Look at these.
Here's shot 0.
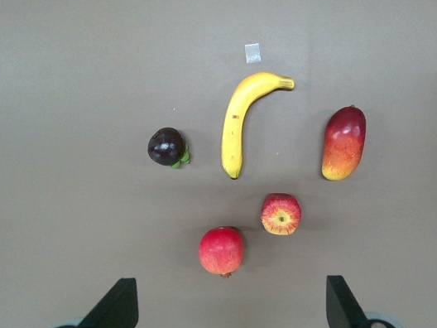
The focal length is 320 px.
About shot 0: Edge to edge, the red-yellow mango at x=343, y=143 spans 6.2 cm.
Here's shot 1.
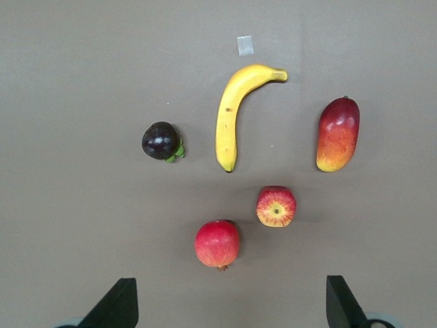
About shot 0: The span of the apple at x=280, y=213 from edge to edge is 6.4 cm.
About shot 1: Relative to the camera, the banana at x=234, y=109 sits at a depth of 51.3 cm.
